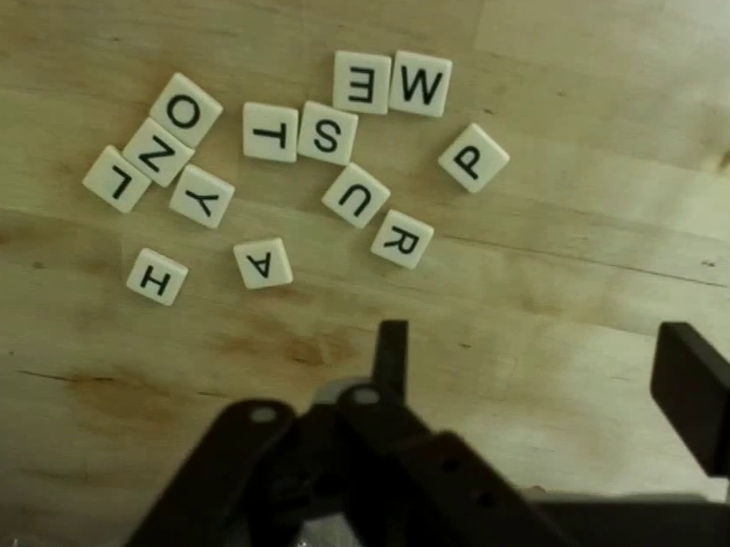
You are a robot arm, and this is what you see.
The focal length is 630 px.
1. hey which is further back, point (16, 399) or point (354, 216)
Answer in a sentence.
I'd go with point (16, 399).
2. is the camera less than 10 cm away from point (291, 81)
no
3. How far is point (301, 408) beyond point (394, 327) as seen from the camera? Tell me briefly.
Looks like 13.1 cm.
4. Between point (329, 369) and point (680, 359), which is further from where the shot was taken? Answer in a sentence.
Point (329, 369) sits farther back.
